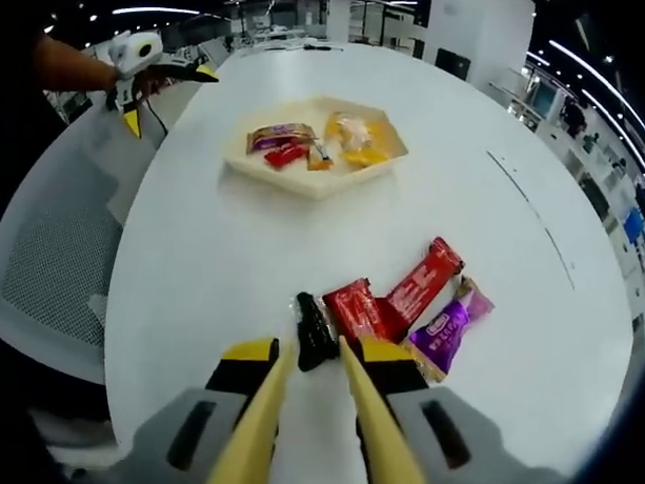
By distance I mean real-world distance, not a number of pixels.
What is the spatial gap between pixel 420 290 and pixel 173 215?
24.7 cm

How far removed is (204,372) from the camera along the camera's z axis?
12.2 cm

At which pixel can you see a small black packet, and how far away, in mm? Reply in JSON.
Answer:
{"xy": [314, 330], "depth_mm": 138}

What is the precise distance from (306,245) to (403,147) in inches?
5.96

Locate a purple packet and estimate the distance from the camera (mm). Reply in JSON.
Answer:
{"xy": [450, 325], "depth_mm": 130}

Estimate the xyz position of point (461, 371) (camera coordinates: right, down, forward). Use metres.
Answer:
(0.107, 0.100, 0.124)

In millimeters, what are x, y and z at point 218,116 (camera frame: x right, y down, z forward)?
(-192, -234, 330)

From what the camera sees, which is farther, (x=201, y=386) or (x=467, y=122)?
(x=467, y=122)

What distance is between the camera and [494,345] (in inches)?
5.22

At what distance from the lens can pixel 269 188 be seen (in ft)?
0.72

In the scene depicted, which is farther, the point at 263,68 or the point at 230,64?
the point at 230,64

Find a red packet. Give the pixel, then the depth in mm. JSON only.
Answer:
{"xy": [356, 307], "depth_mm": 142}

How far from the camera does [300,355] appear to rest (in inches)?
5.15

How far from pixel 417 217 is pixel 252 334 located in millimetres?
180

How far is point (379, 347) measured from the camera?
0.09 m

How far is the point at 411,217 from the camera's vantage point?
204mm

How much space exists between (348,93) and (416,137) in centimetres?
20.0

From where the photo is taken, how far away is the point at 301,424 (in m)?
0.11

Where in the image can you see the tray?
[320,181]

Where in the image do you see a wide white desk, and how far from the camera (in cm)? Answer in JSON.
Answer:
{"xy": [227, 251], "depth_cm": 17.7}

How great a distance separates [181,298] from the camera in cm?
15.2

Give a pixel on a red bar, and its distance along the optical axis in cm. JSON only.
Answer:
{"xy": [422, 281], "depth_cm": 15.4}

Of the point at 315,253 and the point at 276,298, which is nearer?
the point at 276,298
